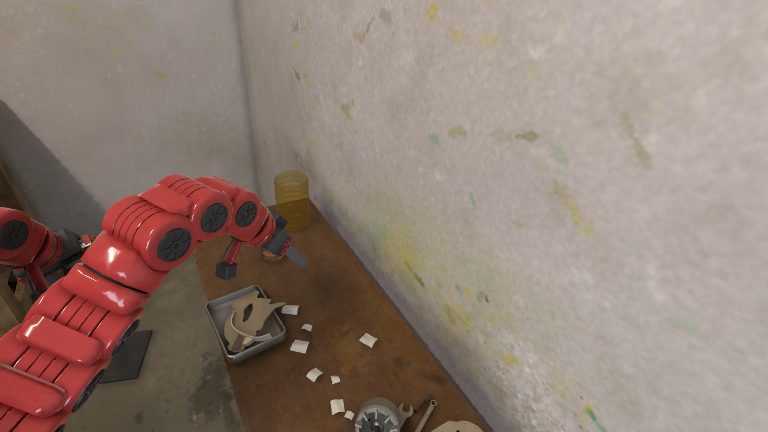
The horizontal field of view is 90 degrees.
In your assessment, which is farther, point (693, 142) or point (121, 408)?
point (121, 408)

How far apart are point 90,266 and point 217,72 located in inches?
54.67

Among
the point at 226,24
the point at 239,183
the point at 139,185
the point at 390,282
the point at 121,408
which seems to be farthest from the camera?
the point at 239,183

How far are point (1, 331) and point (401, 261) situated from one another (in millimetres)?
1203

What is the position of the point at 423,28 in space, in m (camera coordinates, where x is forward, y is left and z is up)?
(0.591, -0.061, 0.289)

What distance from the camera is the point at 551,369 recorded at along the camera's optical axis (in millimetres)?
530

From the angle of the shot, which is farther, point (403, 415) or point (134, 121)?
point (134, 121)

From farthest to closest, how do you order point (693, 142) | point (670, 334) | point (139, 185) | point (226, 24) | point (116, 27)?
point (139, 185)
point (226, 24)
point (116, 27)
point (670, 334)
point (693, 142)

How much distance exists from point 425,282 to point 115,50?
1.400m

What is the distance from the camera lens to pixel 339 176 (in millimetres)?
1015

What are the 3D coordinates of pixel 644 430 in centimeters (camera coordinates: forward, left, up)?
(43.1, -29.2, -24.1)

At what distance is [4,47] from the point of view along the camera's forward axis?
1220 mm

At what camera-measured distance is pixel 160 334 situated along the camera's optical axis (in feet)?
4.729

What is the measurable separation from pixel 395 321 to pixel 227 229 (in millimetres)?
415

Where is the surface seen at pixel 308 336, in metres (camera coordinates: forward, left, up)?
(0.749, 0.147, -0.235)

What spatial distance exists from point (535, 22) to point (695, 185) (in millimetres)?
235

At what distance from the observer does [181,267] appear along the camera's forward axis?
5.700ft

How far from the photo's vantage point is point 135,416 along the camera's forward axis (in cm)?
119.3

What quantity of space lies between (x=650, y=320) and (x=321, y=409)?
19.44 inches

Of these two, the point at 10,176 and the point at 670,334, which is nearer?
the point at 670,334

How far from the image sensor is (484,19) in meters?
0.488

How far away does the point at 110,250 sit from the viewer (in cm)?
40.5

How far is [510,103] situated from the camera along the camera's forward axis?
48.4 centimetres
